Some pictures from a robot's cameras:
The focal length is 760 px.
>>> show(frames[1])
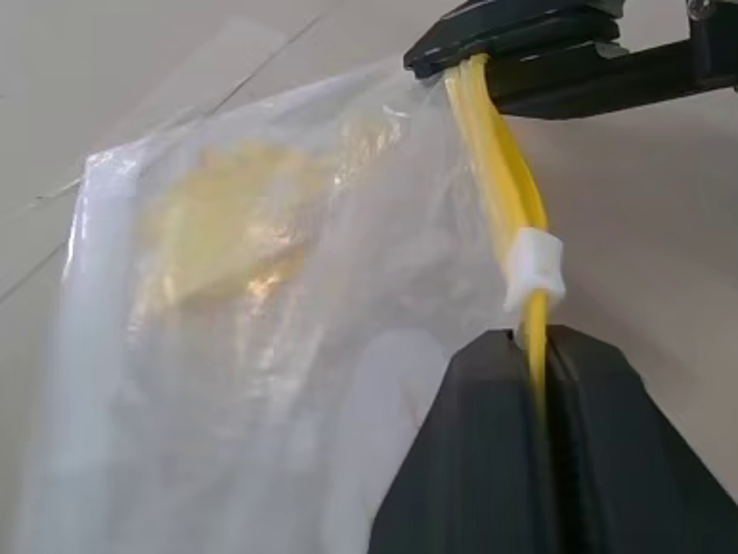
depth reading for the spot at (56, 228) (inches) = 10
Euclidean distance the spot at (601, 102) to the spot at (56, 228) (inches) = 7
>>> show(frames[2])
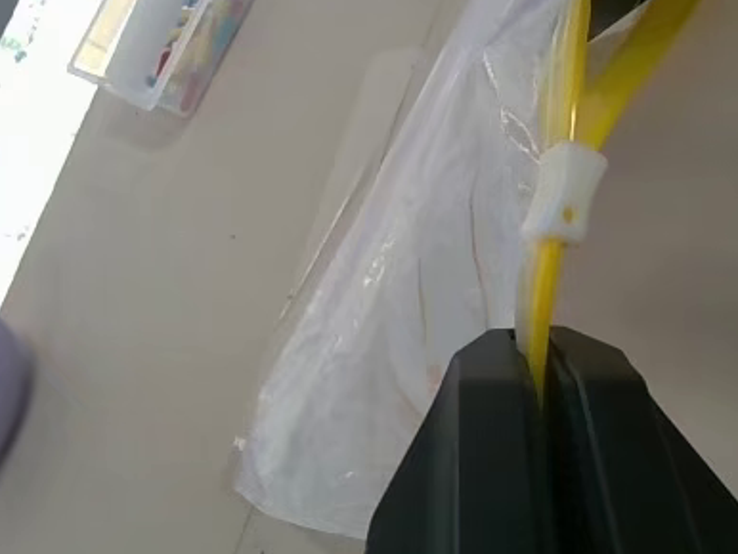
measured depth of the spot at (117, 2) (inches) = 18
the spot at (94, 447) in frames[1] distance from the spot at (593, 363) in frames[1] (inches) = 6
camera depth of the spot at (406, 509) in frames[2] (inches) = 3
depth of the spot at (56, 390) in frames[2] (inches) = 16
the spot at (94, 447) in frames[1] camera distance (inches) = 8
